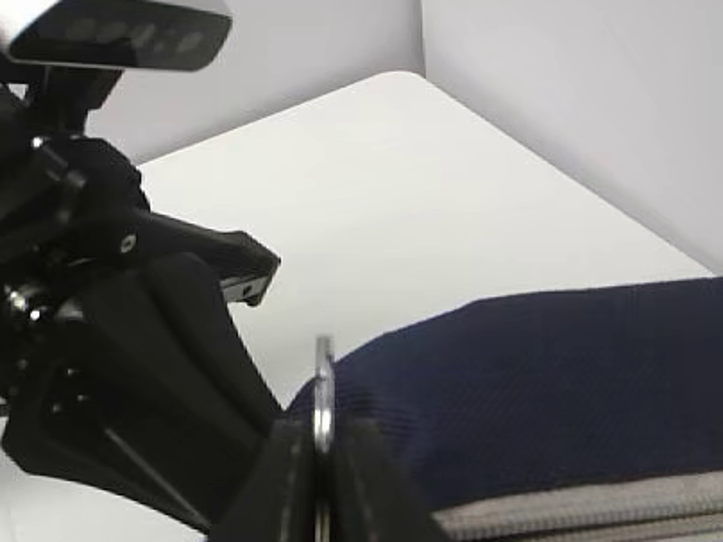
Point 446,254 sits 61 centimetres from the camera.
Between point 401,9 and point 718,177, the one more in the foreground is point 718,177.
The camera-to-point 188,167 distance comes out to 75 centimetres.
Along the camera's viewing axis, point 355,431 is 11 centimetres out.
